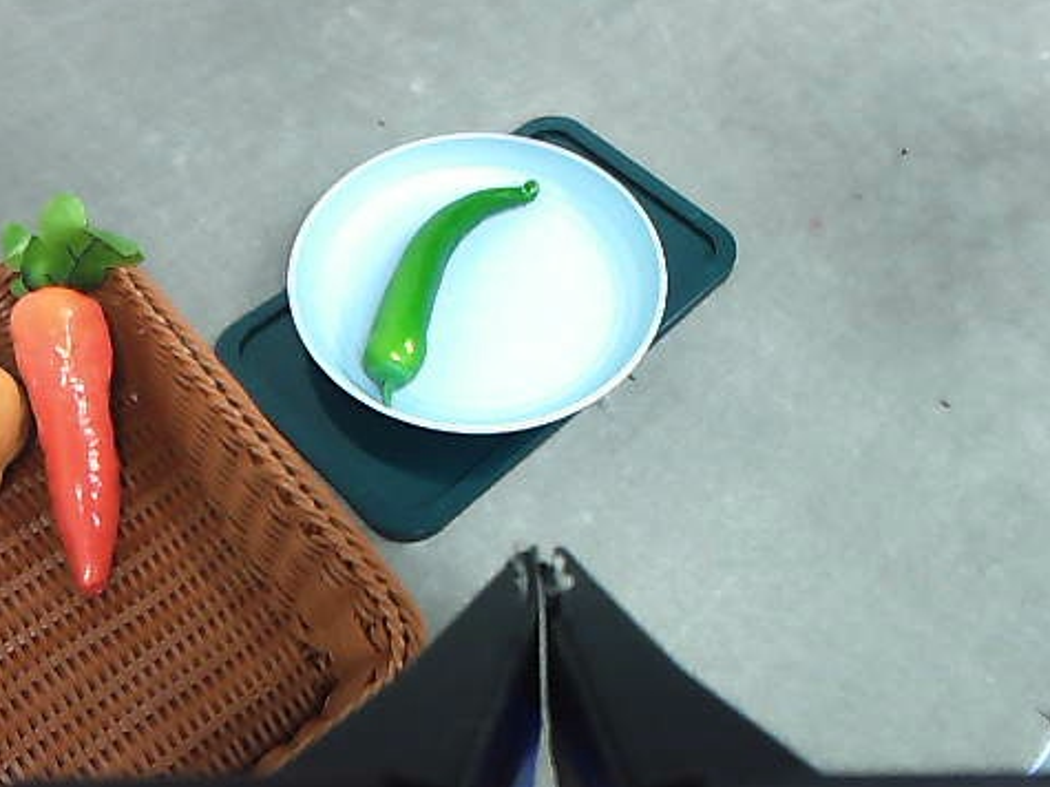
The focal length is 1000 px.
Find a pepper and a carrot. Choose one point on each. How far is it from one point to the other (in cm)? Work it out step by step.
Pepper: pixel (396, 350), depth ≈ 50.0 cm
Carrot: pixel (63, 339), depth ≈ 45.3 cm
Offset across the image ≈ 14.2 cm
Depth offset = 50.0 − 45.3 = 4.7 cm
Straight-line distance = √(offset across the image² + depth offset²) = √(14.2² + 4.7²) = 15.0 cm
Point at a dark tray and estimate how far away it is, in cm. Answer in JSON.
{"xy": [410, 478], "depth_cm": 49.3}
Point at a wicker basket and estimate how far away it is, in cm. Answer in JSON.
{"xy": [253, 620], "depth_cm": 44.2}
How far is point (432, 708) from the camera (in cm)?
8.9
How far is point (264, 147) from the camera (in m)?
0.619
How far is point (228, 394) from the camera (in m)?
0.447
